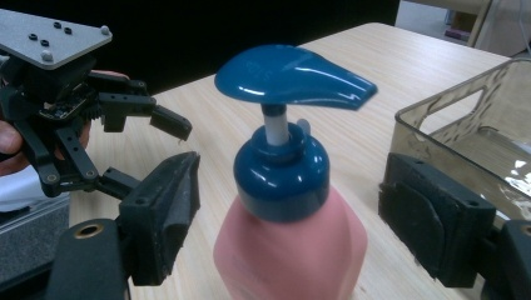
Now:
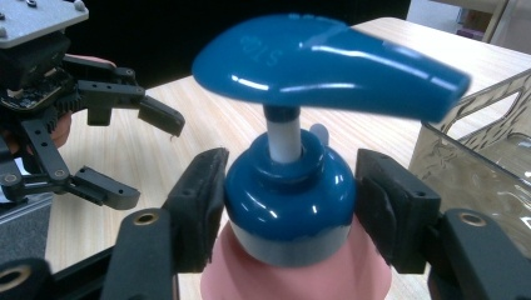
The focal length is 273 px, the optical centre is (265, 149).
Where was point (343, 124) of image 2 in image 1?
[331, 122]
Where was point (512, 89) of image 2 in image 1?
[475, 88]
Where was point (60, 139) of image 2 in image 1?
[83, 144]
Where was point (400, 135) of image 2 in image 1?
[383, 131]
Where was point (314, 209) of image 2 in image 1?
[299, 178]
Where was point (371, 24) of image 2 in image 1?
[358, 29]
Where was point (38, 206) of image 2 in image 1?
[39, 215]
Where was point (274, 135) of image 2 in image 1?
[269, 126]
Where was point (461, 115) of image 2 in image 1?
[430, 111]
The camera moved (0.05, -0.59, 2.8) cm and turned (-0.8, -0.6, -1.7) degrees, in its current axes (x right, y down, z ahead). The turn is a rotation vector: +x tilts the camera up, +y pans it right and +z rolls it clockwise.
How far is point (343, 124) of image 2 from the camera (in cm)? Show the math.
Same point in image 1: (331, 122)
Lens distortion: small
Corrected for the turn = (331, 122) rotated by (0.8, 0.6, 1.7) degrees = (335, 120)
Disparity in x = 335 − 343 = -8 px, too small to triangulate
Depth by eye ≈ 29.8 cm
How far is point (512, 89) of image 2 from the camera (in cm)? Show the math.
Same point in image 1: (475, 88)
Lens distortion: small
Corrected for the turn = (475, 88) rotated by (0.8, 0.6, 1.7) degrees = (482, 90)
Disparity in x = 482 − 512 = -30 px
Pixels from centre = 482 − 265 = 217 px
Depth = (focal length × move right − pixels from centre × move ahead) ÷ disparity = (273 × 0.05 − 217 × 2.8) ÷ (-30) = (13.65 − 607.6) ÷ (-30) = -593.95 ÷ (-30) = 19.8 cm
